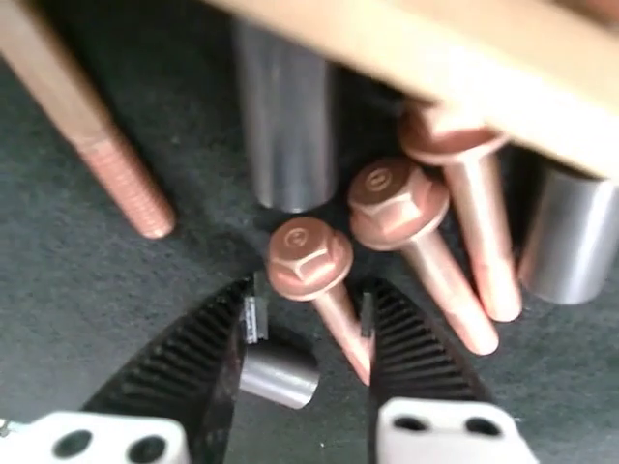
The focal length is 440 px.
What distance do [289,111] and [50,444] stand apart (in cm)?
6.9

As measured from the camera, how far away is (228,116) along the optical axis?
0.356 feet

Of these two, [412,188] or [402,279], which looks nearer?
[412,188]

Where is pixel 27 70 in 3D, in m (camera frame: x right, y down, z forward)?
(-0.059, -0.034, 0.095)

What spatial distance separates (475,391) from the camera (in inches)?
3.28

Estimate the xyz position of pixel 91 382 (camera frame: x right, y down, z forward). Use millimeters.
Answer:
(-97, 72, 204)

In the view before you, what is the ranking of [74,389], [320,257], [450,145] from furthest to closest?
1. [74,389]
2. [320,257]
3. [450,145]

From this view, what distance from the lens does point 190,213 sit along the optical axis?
5.13 inches

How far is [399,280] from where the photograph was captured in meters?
0.136

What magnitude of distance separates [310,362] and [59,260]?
0.314 ft

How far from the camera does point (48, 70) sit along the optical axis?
9.6cm

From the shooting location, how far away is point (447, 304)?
12.3 cm

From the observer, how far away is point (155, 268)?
0.486 feet

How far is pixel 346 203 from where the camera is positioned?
4.71 inches

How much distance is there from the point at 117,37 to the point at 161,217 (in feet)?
0.156

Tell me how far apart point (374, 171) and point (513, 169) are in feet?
0.107

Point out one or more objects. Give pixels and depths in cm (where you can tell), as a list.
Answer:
- box wall [464, 67]
- short grey sleeve [279, 376]: 15.7 cm

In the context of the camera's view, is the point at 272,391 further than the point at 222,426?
Yes
